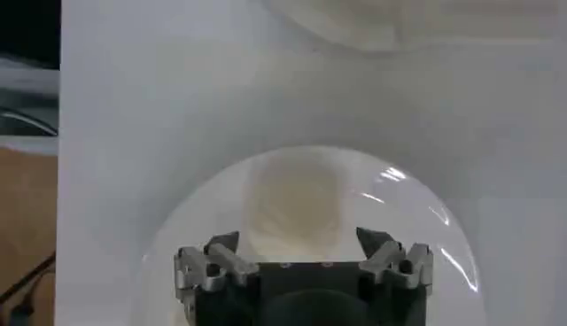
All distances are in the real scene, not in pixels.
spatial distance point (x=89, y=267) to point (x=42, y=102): 742 millimetres
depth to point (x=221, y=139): 259 millimetres
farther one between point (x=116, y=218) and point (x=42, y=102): point (x=42, y=102)
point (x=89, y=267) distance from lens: 255 millimetres
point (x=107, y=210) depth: 254 millimetres
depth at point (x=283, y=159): 238 millimetres
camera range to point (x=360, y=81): 265 millimetres
